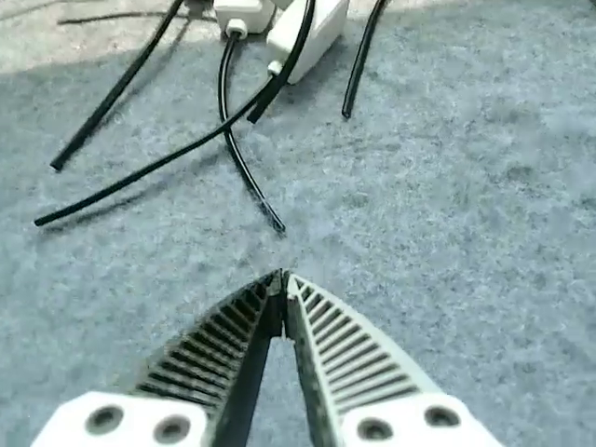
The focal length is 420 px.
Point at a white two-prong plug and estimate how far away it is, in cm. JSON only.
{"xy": [247, 18], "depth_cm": 22.7}
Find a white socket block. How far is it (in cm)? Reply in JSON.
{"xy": [326, 30], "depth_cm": 21.4}
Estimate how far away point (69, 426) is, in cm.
6.9
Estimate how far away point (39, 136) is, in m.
0.214
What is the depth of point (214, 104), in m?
0.215
